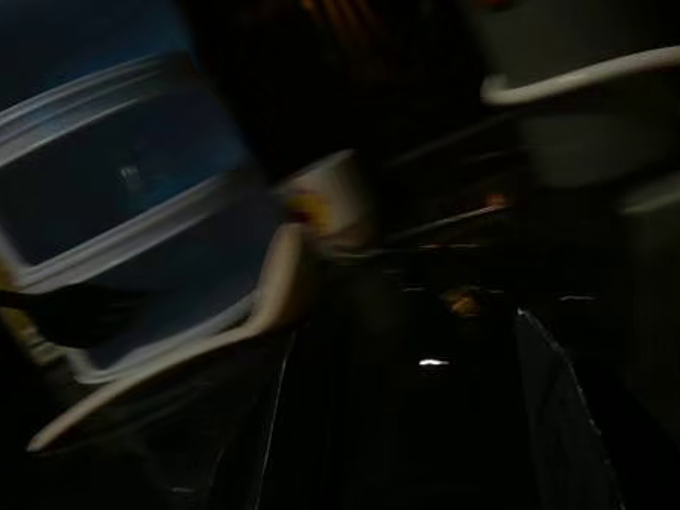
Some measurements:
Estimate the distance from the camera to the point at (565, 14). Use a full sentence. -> From where the picture was taken, the point at (565, 14) is about 394 mm away.
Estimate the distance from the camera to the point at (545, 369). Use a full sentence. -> From where the picture was taken, the point at (545, 369) is about 92 mm away.
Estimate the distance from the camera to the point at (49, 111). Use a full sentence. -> From where the picture was taken, the point at (49, 111) is about 472 mm away.
